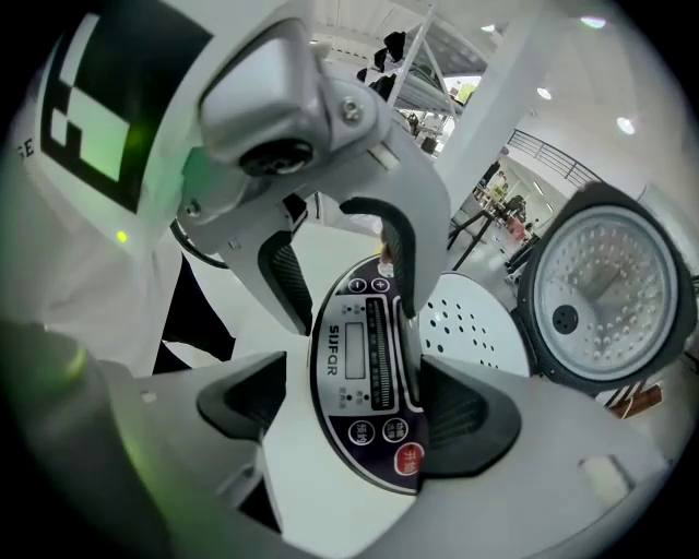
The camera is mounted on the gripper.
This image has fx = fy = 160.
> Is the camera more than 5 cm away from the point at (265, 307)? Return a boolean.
true
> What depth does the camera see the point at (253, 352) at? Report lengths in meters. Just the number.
0.252
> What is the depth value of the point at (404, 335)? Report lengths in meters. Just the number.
0.115
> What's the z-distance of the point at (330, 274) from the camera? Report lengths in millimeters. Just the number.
414
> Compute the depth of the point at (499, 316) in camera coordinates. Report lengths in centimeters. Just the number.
23.2
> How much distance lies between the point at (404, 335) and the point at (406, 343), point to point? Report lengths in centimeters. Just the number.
0.6
